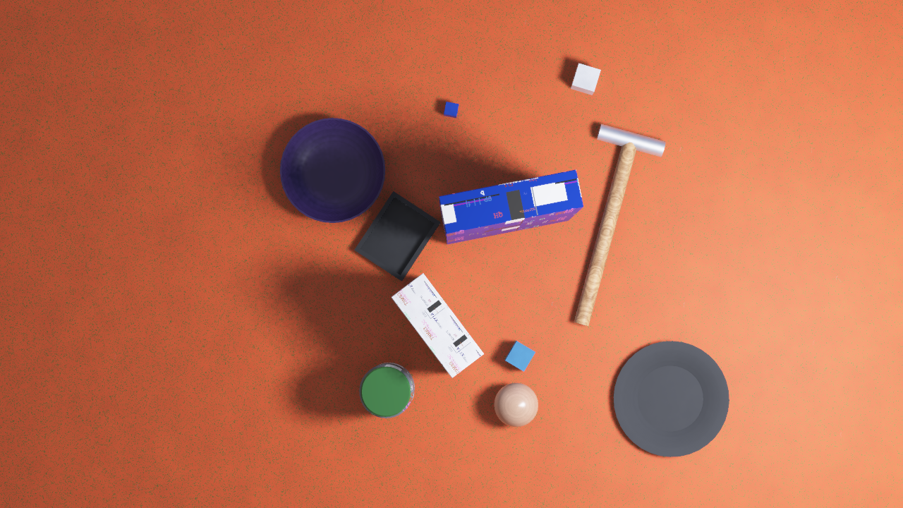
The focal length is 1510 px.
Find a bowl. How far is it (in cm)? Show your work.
Position in the image: (332, 170)
Opposite edges: (280, 170), (384, 170)
Size in pixels = 384 - 280 = 104 px
Actual size ≈ 17.1 cm
Distance = focal length × actual size / size in pixels = 1510 × 17.1 / 104 = 248.3 cm
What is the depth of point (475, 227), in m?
2.195
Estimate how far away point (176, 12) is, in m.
2.512
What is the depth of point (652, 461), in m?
2.475
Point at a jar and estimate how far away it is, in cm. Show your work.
Position in the image: (386, 390)
Opposite edges: (367, 410), (406, 370)
Size in pixels = √((406 - 367)² + (410 - 370)²) = 56 px
Actual size ≈ 8.7 cm
Distance = focal length × actual size / size in pixels = 1510 × 8.7 / 56 = 234.6 cm
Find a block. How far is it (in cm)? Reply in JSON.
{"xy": [585, 79], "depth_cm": 246.7}
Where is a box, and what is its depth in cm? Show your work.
Position in the image: (511, 207)
Opposite edges: (442, 220), (580, 193)
Size in pixels = √((580 - 442)² + (220 - 193)²) = 141 px
Actual size ≈ 20.6 cm
Distance = focal length × actual size / size in pixels = 1510 × 20.6 / 141 = 220.6 cm
